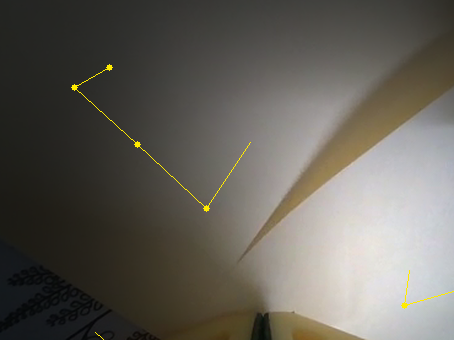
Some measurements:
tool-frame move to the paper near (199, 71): Left by 0.4 inches / up by 2.0 inches / forward by 0.2 inches
